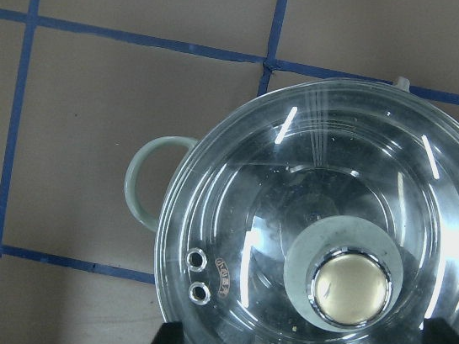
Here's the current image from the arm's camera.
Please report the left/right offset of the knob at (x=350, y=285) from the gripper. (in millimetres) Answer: 29 right
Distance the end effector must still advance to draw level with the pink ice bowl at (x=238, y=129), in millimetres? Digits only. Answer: no pink ice bowl in this image
